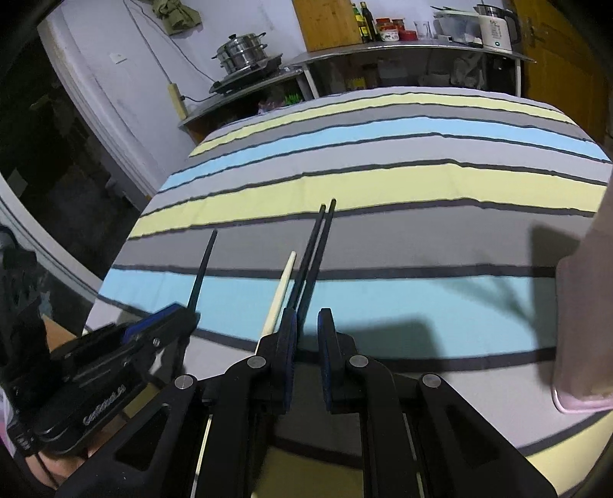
the point at column 390, row 295 camera depth (mm): 122
the point at column 372, row 346 observed depth (mm): 110
Euclidean distance the point at column 390, row 295 to the pale wooden chopstick near column 280, row 291 (mm): 68
depth at the pale wooden chopstick near column 280, row 291 (mm): 149
real distance the point at column 417, row 204 to the point at column 358, row 410 (mm): 136
distance to the point at column 330, row 294 minus distance to the point at column 358, row 410 (mm): 70
